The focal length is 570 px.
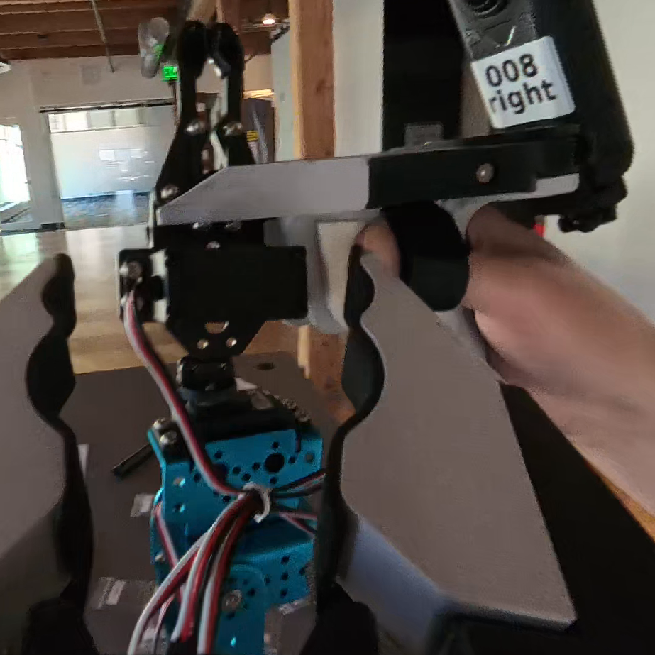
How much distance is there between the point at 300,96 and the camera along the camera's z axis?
9.392ft

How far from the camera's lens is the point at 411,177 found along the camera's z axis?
7.22 inches

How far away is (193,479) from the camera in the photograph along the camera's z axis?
0.19m

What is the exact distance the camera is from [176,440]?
0.614 feet

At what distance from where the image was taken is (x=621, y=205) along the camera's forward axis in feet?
10.53

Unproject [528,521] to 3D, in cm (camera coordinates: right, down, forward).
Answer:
(2.3, 2.3, 7.7)

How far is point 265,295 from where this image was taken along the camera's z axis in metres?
0.17

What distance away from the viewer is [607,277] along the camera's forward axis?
3236 mm

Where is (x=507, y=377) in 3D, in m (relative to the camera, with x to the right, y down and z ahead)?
(0.068, 0.020, 0.251)

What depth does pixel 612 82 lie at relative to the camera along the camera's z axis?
0.24m

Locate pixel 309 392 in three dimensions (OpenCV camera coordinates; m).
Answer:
(-0.044, 0.111, 1.002)

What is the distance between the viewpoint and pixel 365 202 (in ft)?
0.60
